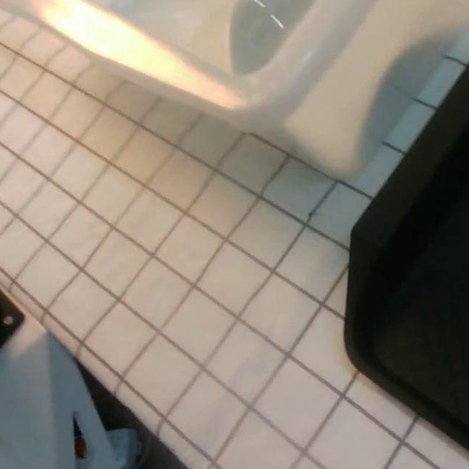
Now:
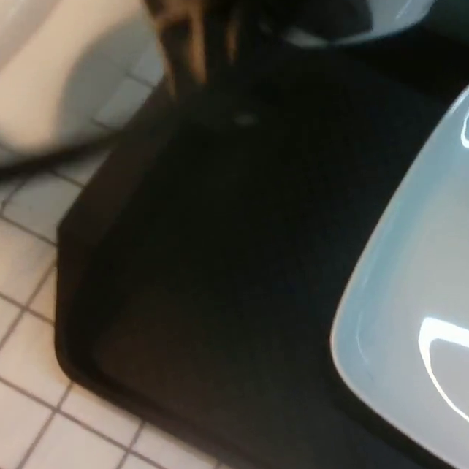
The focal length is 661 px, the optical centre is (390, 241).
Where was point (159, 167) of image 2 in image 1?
[438, 177]
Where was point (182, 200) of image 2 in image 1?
[458, 209]
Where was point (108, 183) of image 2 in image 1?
[394, 192]
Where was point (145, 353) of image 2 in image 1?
[420, 351]
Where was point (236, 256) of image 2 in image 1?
out of view
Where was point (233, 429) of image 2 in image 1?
out of view
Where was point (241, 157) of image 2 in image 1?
out of view
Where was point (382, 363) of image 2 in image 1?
out of view
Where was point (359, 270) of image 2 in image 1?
out of view
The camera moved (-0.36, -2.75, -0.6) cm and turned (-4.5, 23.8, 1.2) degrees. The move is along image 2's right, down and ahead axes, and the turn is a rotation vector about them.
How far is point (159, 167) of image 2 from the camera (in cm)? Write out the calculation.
Match in image 1: (438, 177)
Lens distortion: small
Without the rotation = (438, 177) rotated by (4.5, -23.8, -1.2) degrees = (151, 120)
Shift in y = 120 − 167 = -47 px
Pixels from centre = 120 − 241 = -121 px
Depth = (focal length × move down − pixels from centre × move ahead) ÷ shift = (661 × (-2.75) − (-121) × (-0.6)) ÷ (-47) = (-1817.75 − 72.6) ÷ (-47) = -1890.35 ÷ (-47) = 40.2 cm
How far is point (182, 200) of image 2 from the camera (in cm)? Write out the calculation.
Match in image 1: (458, 209)
Lens distortion: small
Without the rotation = (458, 209) rotated by (4.5, -23.8, -1.2) degrees = (174, 155)
Shift in y = 155 − 200 = -45 px
Pixels from centre = 155 − 241 = -86 px
Depth = (focal length × move down − pixels from centre × move ahead) ÷ shift = (661 × (-2.75) − (-86) × (-0.6)) ÷ (-45) = (-1817.75 − 51.6) ÷ (-45) = -1869.35 ÷ (-45) = 41.5 cm
